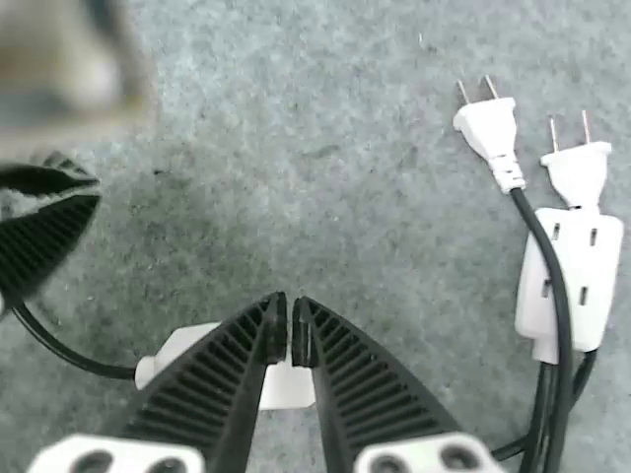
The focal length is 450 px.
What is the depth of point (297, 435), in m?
0.163
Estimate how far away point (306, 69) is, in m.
0.187
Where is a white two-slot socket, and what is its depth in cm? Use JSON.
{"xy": [586, 236], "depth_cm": 16.5}
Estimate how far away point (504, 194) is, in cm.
18.8
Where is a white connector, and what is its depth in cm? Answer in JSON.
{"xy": [487, 123], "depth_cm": 18.3}
